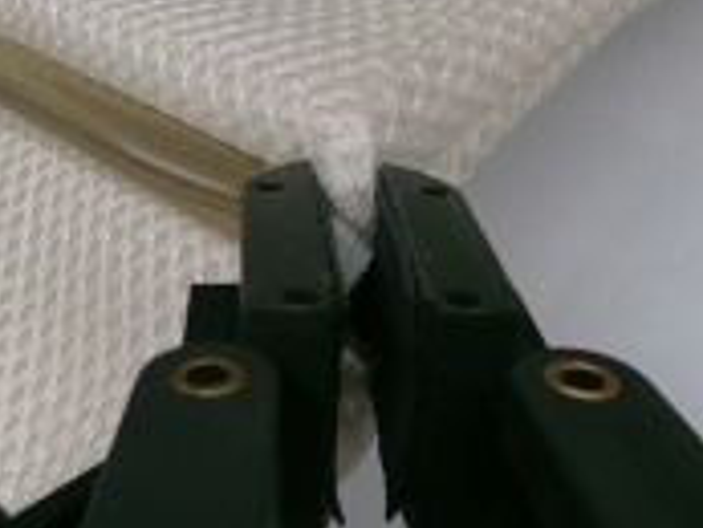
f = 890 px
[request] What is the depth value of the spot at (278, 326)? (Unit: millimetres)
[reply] ~77 mm
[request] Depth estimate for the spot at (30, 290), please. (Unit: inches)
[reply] ~4.9 in
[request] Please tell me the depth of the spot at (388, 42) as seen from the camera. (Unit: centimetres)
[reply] ~13.0 cm
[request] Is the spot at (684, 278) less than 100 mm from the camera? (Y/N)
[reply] N
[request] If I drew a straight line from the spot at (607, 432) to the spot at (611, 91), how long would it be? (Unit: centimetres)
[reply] ~15.4 cm
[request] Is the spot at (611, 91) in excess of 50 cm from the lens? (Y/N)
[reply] N
